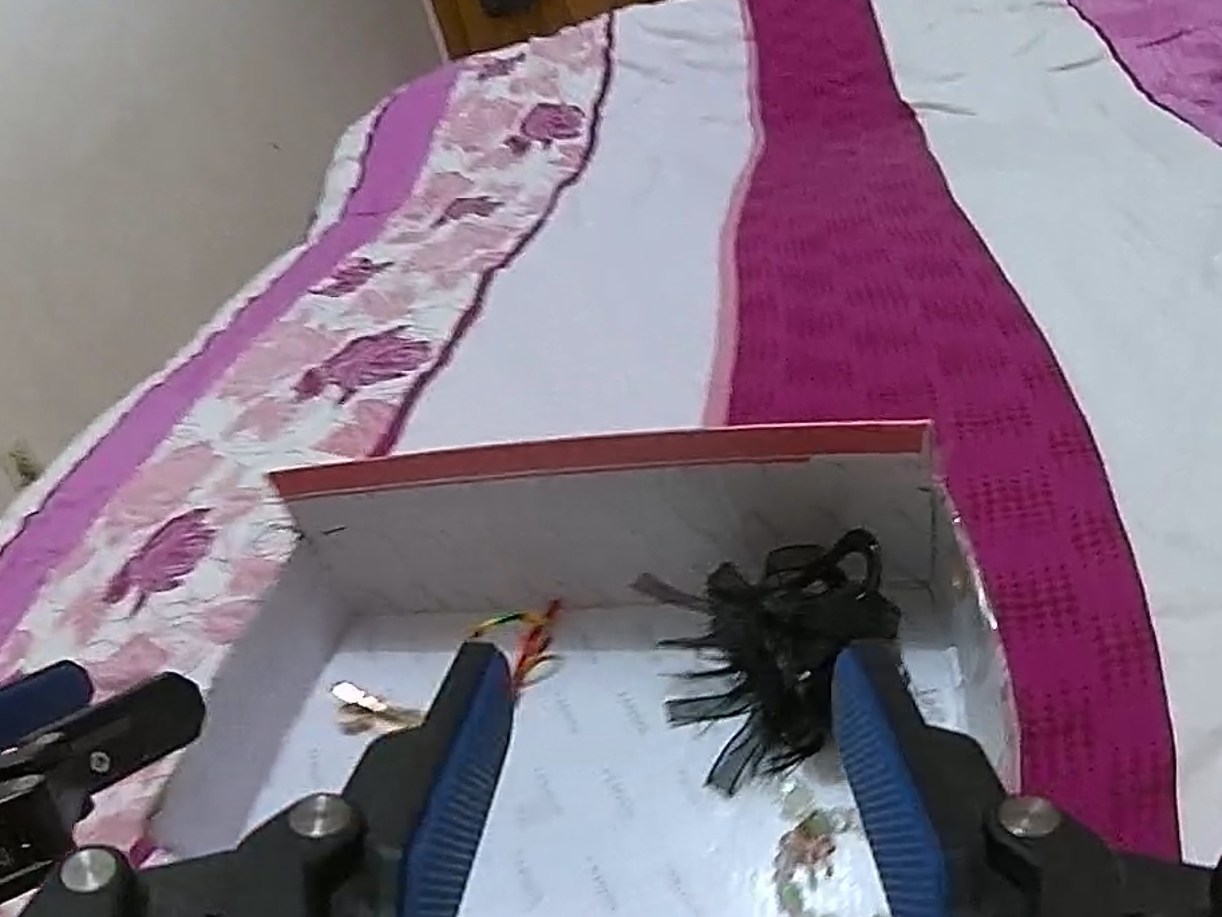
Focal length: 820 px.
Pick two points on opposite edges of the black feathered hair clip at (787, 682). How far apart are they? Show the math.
Actual span ≈ 6.5 cm
Endpoints: (761, 575), (806, 758)
Apparent span = √((806 - 761)² + (758 - 575)²) = 188 px
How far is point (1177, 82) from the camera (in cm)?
73.2
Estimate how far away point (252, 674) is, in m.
0.301
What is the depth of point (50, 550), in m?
0.511
